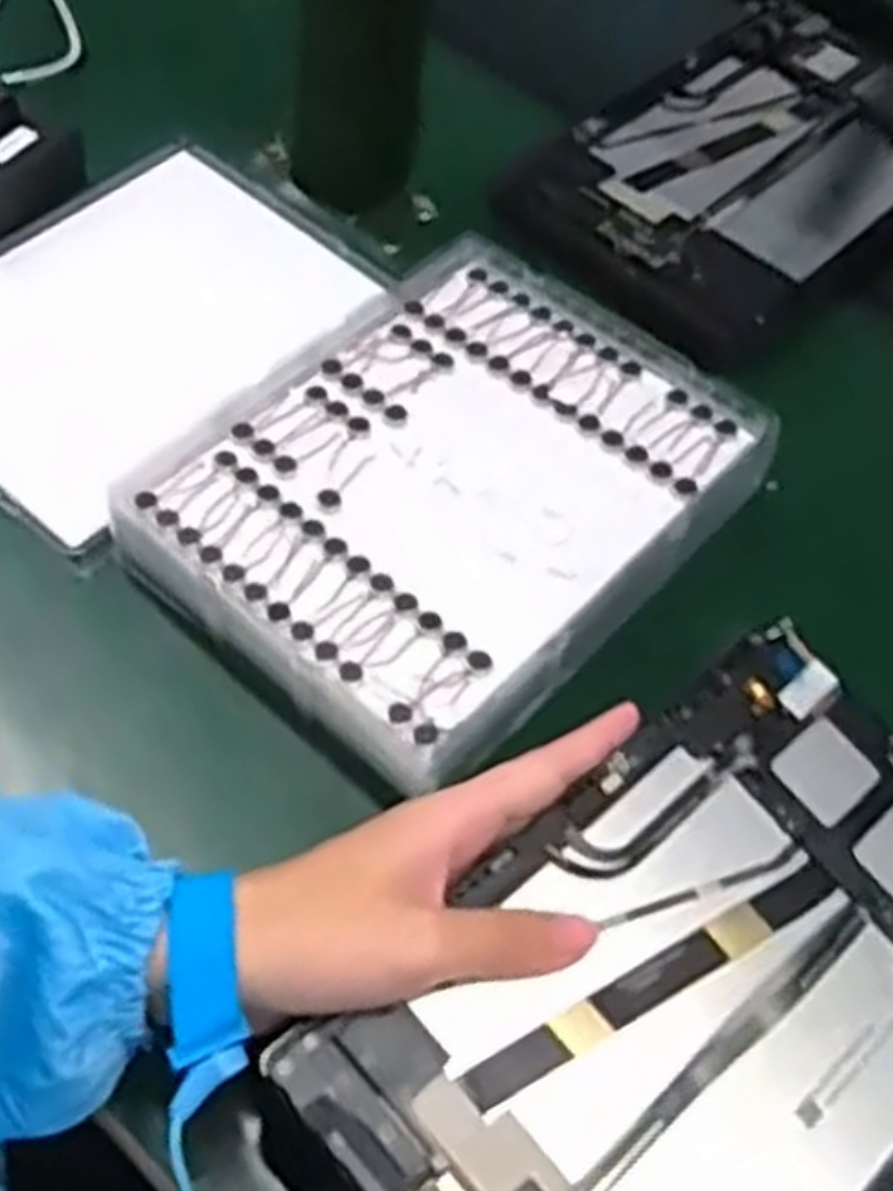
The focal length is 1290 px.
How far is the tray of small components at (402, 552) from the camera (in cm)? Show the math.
Edge pixels: (271, 687), (633, 326)
Real size: about 20.1 cm
Size in the image = sqrt((633 - 271)^2 + (687 - 326)^2) = 511 px
Depth = focal length * real size / size in the image = 1290 * 20.1 / 511 = 50.7 cm
